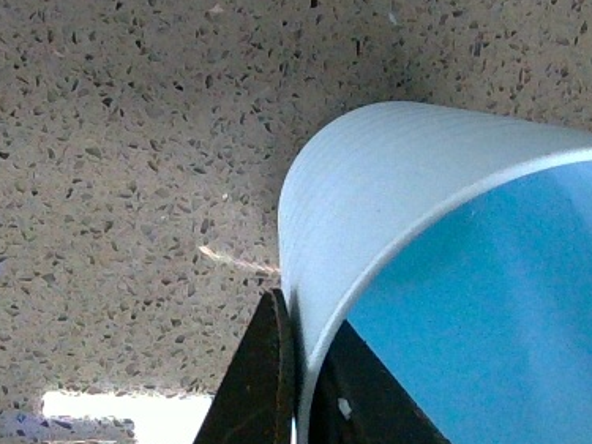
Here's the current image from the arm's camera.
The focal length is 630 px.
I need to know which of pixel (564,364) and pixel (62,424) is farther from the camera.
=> pixel (62,424)
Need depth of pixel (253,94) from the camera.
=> roughly 6.5 inches
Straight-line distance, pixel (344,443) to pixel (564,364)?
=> roughly 3.1 inches
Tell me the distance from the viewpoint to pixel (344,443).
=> roughly 2.9 inches
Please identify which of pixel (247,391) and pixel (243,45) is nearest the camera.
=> pixel (247,391)
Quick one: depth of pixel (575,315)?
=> roughly 5.5 inches
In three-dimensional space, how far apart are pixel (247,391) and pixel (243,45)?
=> roughly 4.3 inches
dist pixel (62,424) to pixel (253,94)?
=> roughly 4.1 inches
